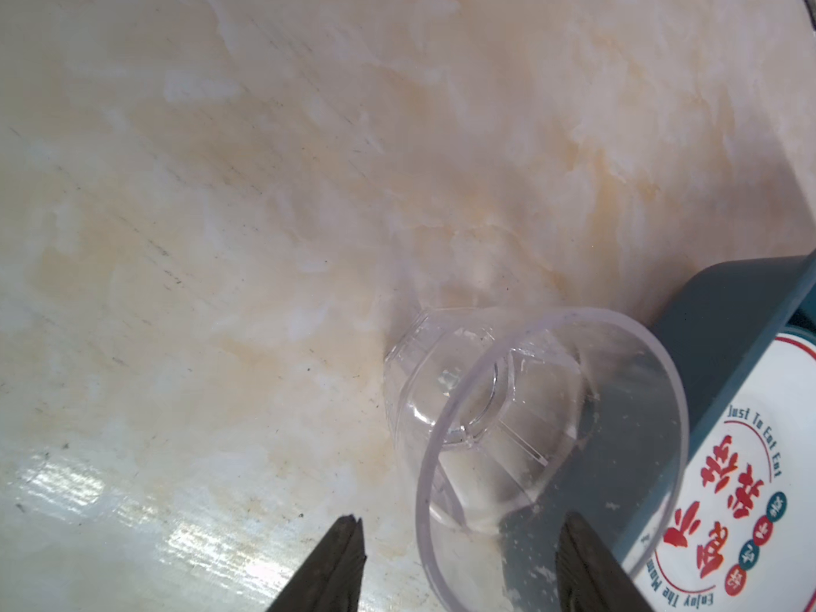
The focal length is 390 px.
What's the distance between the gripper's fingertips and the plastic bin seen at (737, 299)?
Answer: about 16.1 cm
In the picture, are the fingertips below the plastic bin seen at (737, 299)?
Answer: yes
